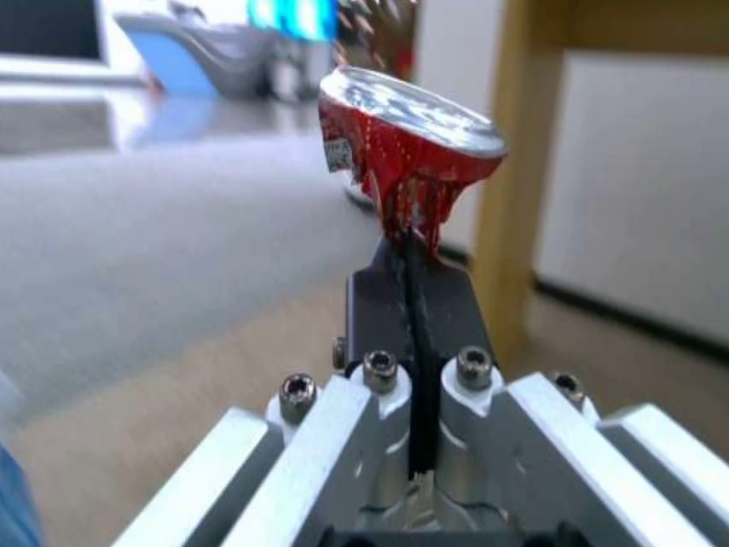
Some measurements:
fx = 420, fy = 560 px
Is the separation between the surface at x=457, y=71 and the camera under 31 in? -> Nope.
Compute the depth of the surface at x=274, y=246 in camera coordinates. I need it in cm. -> 144.2 cm.
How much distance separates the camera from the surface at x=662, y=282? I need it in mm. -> 1095 mm.
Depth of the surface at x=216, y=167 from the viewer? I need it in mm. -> 2323 mm.
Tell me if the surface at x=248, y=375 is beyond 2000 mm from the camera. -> Nope.
